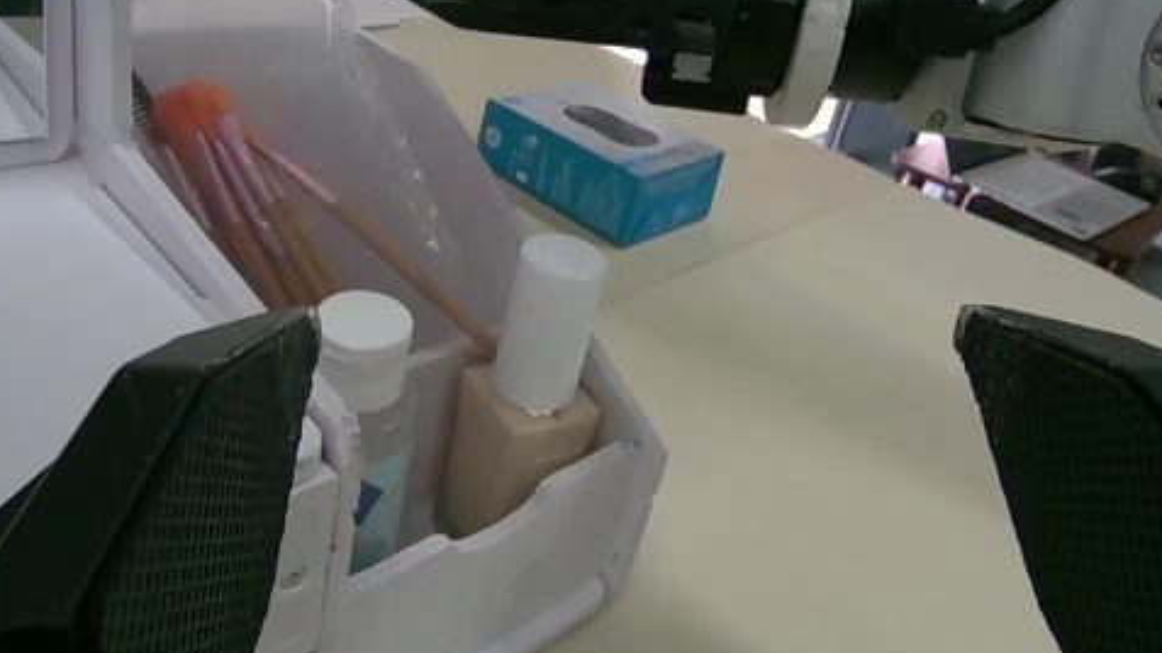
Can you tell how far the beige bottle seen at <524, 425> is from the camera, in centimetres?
Roughly 26.8 cm from the viewpoint.

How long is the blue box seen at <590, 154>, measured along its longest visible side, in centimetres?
It measures roughly 14.1 cm.

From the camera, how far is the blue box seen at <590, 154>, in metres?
It's roughly 0.527 m from the lens.

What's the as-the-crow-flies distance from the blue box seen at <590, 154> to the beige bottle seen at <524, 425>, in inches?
About 10.9 in apart.

